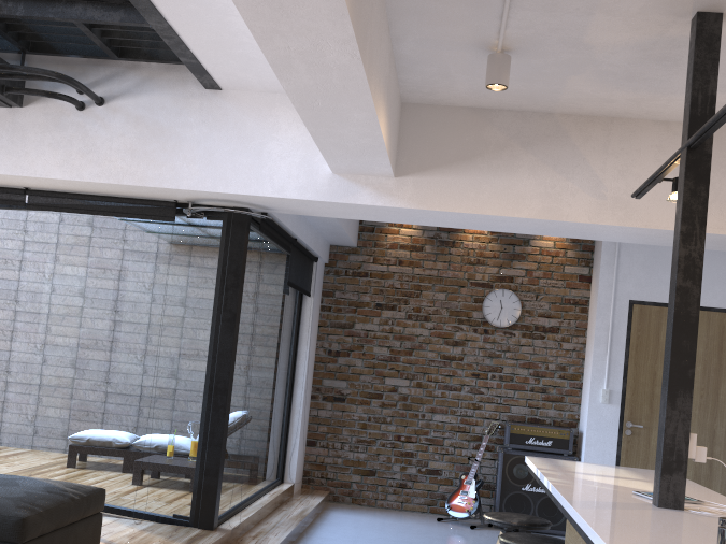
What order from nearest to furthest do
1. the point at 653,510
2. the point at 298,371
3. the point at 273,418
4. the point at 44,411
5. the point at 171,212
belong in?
the point at 653,510
the point at 171,212
the point at 44,411
the point at 273,418
the point at 298,371

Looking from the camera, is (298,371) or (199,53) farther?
(298,371)

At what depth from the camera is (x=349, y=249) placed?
360 inches

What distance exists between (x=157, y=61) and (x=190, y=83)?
0.78 feet

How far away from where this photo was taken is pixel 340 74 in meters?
3.64

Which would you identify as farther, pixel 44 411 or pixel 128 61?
pixel 44 411

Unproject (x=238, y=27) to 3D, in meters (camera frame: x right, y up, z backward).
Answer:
(-0.59, 1.16, -4.56)

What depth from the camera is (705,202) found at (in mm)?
3765

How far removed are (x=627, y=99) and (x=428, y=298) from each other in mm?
4181

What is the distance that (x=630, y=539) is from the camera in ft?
9.24

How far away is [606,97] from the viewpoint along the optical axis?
5.09m

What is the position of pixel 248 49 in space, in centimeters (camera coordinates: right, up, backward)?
(-58, 113, -488)

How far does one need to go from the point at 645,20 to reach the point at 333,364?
220 inches

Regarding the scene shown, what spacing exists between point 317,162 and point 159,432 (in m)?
2.08

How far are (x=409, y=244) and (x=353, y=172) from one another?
12.0ft

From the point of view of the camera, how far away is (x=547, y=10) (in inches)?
157

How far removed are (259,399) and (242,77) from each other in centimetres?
277

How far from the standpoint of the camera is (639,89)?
491 centimetres

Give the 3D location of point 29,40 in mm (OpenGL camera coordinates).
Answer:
(-1955, 1358, -5597)

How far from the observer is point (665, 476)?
12.0 feet

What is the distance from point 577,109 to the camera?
536cm

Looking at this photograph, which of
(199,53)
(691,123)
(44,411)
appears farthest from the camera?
(44,411)

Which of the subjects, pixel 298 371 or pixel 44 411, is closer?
pixel 44 411
